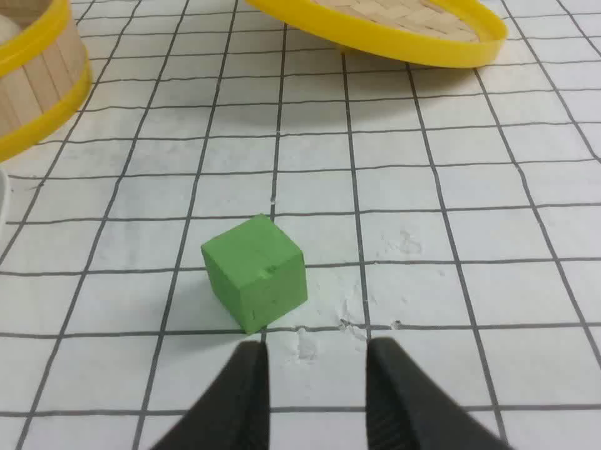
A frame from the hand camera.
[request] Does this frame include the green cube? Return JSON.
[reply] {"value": true}
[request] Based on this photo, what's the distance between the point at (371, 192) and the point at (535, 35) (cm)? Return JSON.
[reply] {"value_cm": 24.4}
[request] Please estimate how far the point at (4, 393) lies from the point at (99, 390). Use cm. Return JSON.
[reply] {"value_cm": 4.3}
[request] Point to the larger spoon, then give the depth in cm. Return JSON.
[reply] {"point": null, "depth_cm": null}
